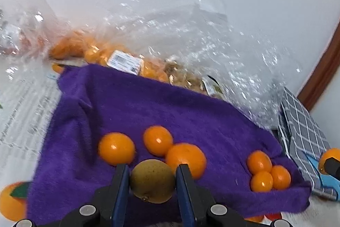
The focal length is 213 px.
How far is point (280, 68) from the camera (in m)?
0.322
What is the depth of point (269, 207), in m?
0.218
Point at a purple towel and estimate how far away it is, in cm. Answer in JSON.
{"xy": [155, 103], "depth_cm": 33.3}
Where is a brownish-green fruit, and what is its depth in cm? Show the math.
Location: (152, 180)
Edge pixels: (148, 202), (157, 160)
Size in the image = √((157 − 148)² + (202 − 160)²) = 43 px
True size ≈ 2.5 cm
Distance = focal length × true size ÷ size in the image = 213 × 2.5 ÷ 43 = 12.4 cm
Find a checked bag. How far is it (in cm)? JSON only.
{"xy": [299, 125], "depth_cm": 44.4}
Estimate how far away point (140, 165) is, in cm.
11.8
